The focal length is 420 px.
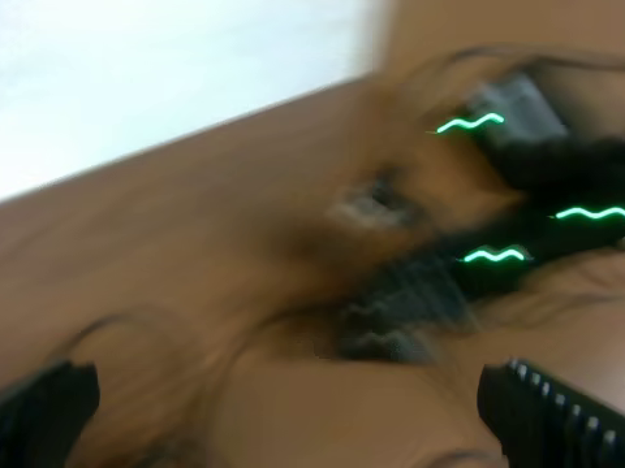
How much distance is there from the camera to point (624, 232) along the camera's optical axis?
236 mm

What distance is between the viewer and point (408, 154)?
75.4cm

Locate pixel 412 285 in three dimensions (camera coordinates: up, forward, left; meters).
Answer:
(-0.034, 0.280, -0.065)

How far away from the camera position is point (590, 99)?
72.3 cm

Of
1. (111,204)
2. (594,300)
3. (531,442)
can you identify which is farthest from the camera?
(594,300)

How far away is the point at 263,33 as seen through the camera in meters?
0.67

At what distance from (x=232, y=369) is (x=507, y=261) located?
0.25 metres

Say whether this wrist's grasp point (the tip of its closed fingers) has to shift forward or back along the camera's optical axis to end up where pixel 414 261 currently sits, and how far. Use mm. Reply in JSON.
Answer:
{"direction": "forward", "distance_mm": 188}

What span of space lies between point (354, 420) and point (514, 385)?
0.31 m

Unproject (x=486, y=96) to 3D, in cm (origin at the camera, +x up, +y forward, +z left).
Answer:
(7.8, 24.4, -9.8)

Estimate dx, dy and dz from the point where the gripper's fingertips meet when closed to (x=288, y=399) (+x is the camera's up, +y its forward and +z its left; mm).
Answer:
(-114, 280, 16)

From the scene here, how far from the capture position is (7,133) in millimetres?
446

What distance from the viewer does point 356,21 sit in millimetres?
845

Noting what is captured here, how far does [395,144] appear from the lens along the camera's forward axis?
0.77 metres

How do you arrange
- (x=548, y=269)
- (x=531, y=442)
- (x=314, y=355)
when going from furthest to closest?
(x=314, y=355)
(x=548, y=269)
(x=531, y=442)

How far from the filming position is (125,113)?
55.1 cm

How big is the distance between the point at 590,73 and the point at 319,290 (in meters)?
0.59

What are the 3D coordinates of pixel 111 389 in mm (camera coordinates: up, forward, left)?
(-132, 349, 171)

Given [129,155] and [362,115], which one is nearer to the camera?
[129,155]

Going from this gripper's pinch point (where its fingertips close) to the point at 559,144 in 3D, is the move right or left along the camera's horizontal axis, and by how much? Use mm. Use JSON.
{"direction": "right", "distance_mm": 142}

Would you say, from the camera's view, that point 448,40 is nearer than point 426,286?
No

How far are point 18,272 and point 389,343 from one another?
37.8 cm

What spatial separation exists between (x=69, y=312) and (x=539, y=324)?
0.51 metres

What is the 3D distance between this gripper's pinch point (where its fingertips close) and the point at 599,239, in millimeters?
229

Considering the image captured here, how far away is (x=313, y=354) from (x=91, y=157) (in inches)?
15.30

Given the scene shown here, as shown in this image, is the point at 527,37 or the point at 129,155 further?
the point at 527,37

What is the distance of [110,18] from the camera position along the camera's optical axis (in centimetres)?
46.9
